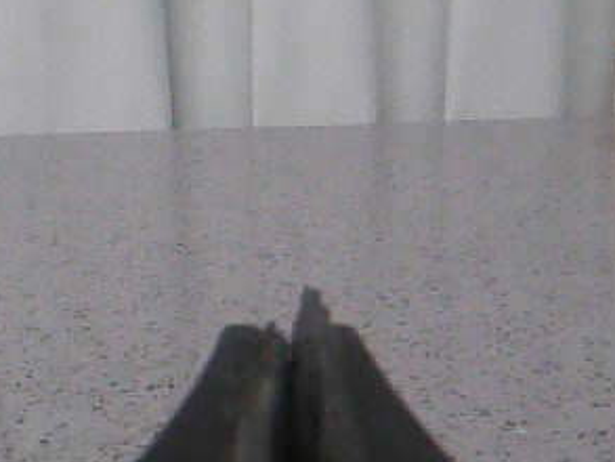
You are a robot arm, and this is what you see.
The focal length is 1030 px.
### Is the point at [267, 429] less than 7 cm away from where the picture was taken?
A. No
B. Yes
A.

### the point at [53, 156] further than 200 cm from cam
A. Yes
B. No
B.

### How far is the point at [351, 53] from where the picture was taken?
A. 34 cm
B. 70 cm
B.

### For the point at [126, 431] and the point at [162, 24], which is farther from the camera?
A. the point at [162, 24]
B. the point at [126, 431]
A.

